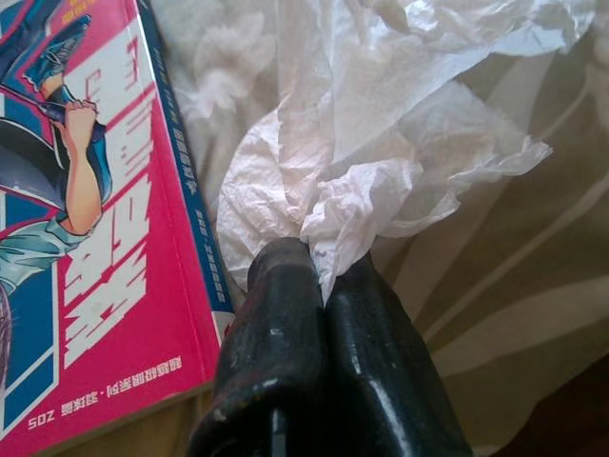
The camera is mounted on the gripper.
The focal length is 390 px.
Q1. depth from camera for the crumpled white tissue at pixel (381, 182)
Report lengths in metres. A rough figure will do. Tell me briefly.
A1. The crumpled white tissue at pixel (381, 182) sits about 0.08 m away.

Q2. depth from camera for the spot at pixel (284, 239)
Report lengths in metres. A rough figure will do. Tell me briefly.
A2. The spot at pixel (284, 239) sits about 0.09 m away.

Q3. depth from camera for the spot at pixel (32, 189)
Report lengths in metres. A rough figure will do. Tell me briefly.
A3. The spot at pixel (32, 189) sits about 0.14 m away.

